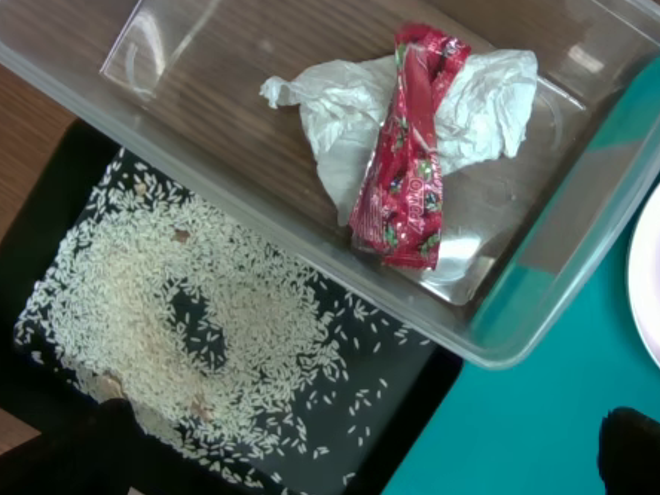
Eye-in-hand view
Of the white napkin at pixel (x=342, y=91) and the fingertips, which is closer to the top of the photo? The white napkin at pixel (x=342, y=91).
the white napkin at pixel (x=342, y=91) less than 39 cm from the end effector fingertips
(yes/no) Yes.
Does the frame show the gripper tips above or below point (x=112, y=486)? Above.
